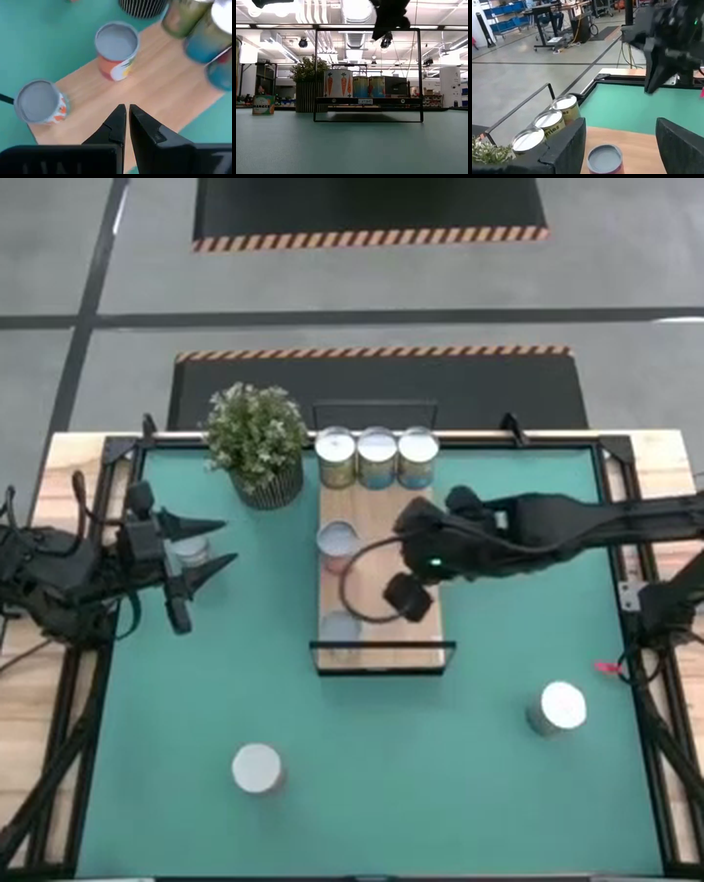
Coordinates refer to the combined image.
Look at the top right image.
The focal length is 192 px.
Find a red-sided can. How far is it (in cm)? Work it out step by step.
Position in the image: (605, 167)
Edges: (590, 173), (623, 169)
Size in pixels = √((623 − 590)² + (173 − 169)²) = 33 px
Physical size ≈ 5.8 cm
Distance = focal length × physical size ÷ size in pixels = 192 × 5.8 ÷ 33 = 33.7 cm
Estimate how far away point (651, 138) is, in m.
0.47
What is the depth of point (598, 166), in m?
0.33
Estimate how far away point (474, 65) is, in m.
4.36
